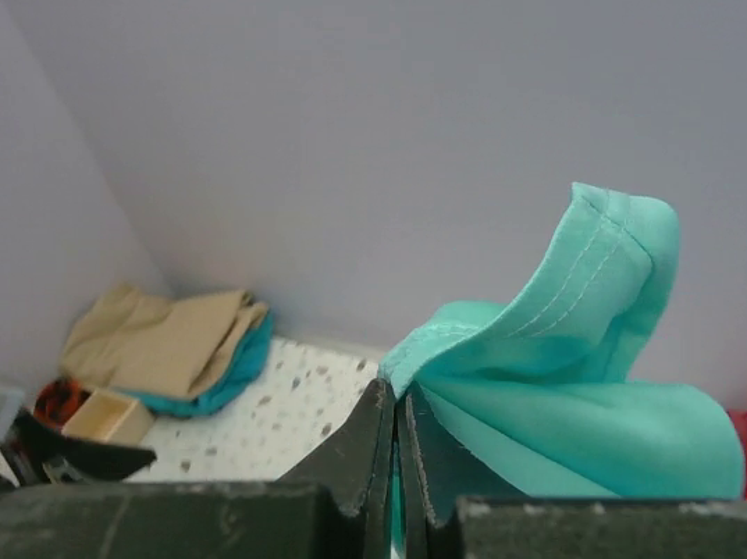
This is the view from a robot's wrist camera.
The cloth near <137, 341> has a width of 10.4 inches.
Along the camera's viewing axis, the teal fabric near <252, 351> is 33.7 inches out.
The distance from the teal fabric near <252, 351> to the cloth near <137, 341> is 7.1 inches.
